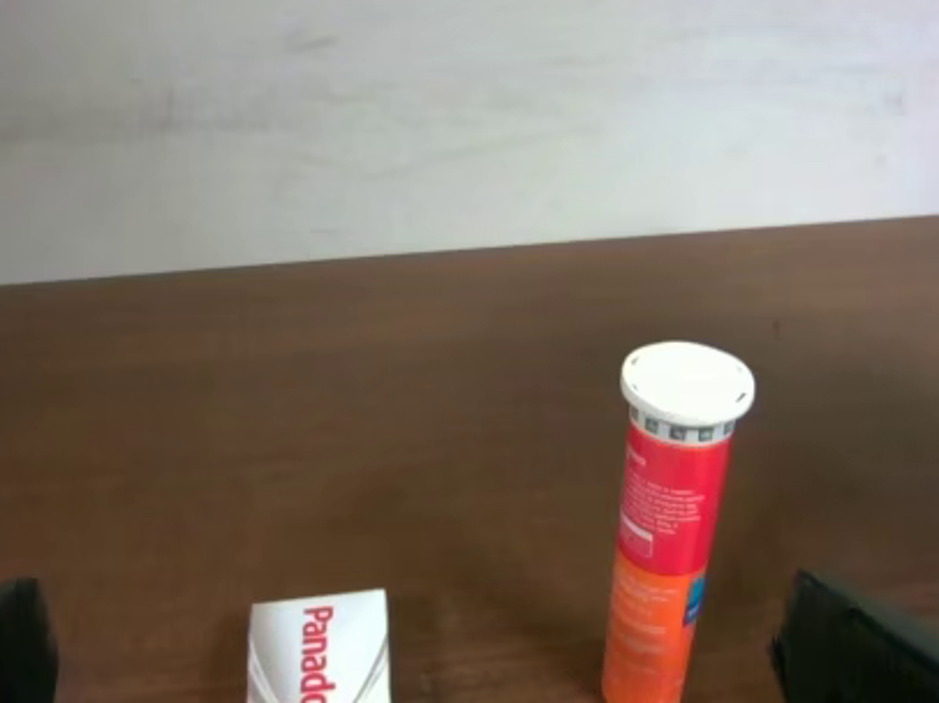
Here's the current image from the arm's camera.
<question>To reach the box at [320, 637], which way would the white cap at [685, 382] need to slide across the image, right or left?
Options: left | right</question>
<answer>left</answer>
<question>To place the white cap at [685, 382] at the box at [320, 637], would a person move it down or up in the picture?
Options: down | up</question>
<answer>down</answer>
<question>Looking at the gripper camera image, is the white cap at [685, 382] narrower than 0.05 m?
Options: No | Yes</question>
<answer>Yes</answer>
